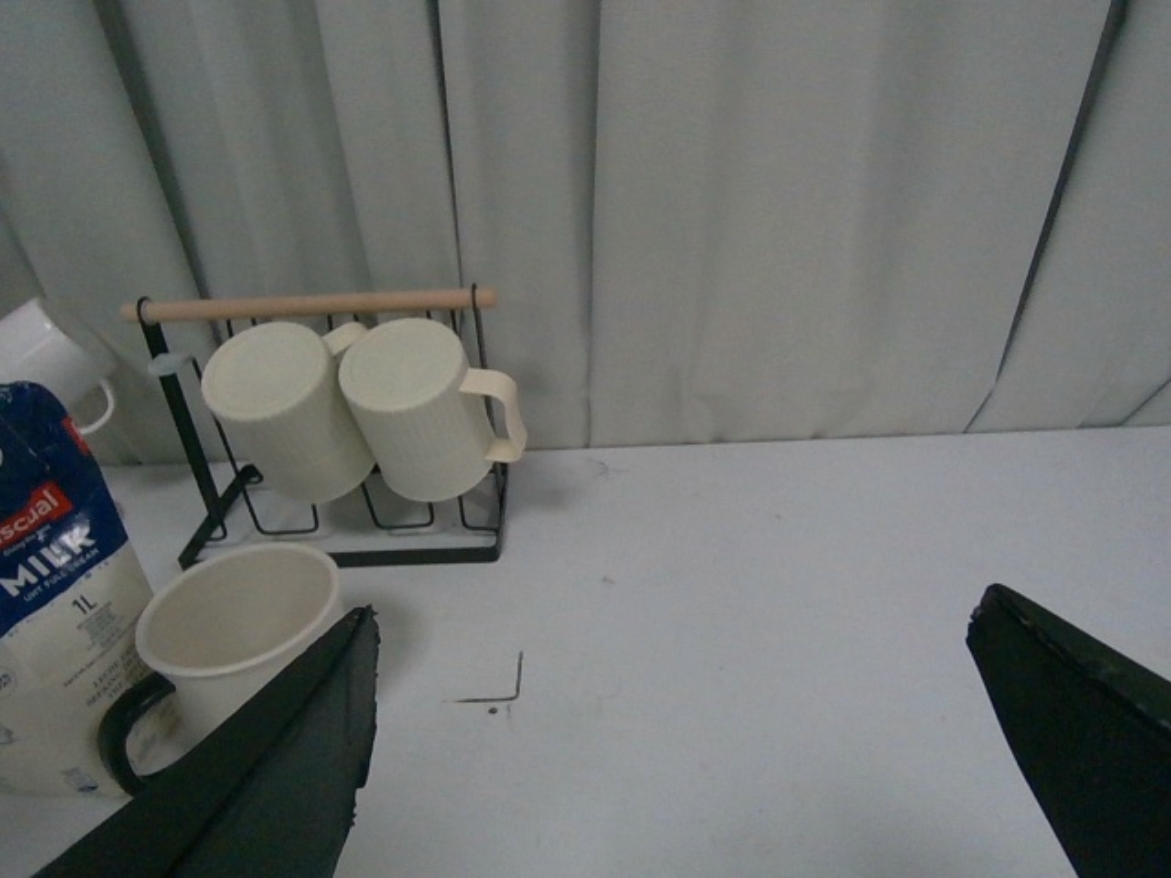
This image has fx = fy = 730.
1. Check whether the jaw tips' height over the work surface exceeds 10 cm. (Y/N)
Y
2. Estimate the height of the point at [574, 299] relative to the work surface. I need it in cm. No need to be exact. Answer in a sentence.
The point at [574, 299] is 15 cm above the work surface.
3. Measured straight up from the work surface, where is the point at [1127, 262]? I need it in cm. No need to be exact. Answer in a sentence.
Relative to the work surface, the height of the point at [1127, 262] is 16 cm.
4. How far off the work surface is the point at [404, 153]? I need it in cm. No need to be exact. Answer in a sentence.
Measured up from the work surface, the point at [404, 153] is at 26 cm.
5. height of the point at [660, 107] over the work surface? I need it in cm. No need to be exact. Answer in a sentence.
Relative to the work surface, the height of the point at [660, 107] is 28 cm.
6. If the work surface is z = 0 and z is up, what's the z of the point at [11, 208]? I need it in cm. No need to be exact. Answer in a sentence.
Relative to the work surface, the height of the point at [11, 208] is 23 cm.
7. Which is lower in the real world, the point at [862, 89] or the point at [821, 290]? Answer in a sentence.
The one that's lower is the point at [821, 290].
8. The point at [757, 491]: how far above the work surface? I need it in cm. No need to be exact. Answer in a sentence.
Relative to the work surface, the height of the point at [757, 491] is 0 cm.
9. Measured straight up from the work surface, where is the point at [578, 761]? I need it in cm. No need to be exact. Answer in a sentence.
Relative to the work surface, the height of the point at [578, 761] is 0 cm.
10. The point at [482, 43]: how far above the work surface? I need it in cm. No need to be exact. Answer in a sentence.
Relative to the work surface, the height of the point at [482, 43] is 32 cm.
